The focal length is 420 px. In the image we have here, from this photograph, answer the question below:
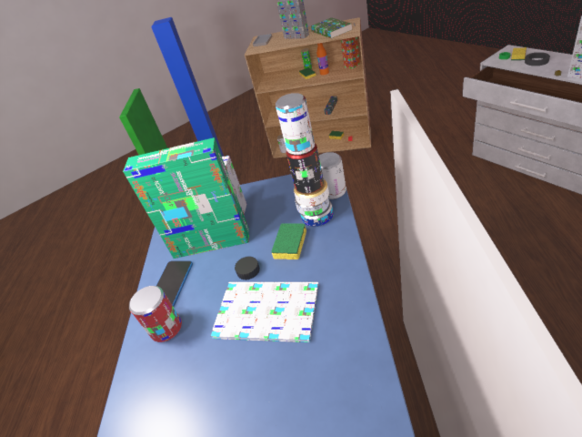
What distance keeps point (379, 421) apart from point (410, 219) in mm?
656

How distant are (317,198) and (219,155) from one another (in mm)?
256

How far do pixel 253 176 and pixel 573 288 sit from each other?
1955 mm

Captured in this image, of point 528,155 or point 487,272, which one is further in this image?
point 528,155

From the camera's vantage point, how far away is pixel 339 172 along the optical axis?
1098mm

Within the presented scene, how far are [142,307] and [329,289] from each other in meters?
0.395

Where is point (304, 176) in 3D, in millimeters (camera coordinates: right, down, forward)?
(31, -99, 979)

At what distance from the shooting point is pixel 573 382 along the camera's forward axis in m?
0.500

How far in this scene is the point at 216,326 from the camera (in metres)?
0.898

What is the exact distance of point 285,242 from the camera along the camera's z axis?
1.022 metres

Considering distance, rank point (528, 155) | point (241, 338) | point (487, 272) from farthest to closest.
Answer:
point (528, 155)
point (241, 338)
point (487, 272)

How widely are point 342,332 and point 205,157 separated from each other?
0.470m

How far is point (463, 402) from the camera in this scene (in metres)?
1.025

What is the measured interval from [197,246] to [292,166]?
1.080 ft

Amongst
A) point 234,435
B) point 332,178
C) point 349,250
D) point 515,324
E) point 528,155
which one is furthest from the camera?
point 528,155

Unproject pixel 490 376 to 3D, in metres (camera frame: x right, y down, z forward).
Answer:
(0.368, 0.290, 0.769)

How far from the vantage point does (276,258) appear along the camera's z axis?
101.9cm

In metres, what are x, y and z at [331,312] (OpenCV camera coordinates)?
(0.085, 0.197, 0.875)

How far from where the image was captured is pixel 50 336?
7.237ft

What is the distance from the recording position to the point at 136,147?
2.127m

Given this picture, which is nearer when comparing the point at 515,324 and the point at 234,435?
the point at 515,324

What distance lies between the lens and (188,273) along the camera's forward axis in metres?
1.047
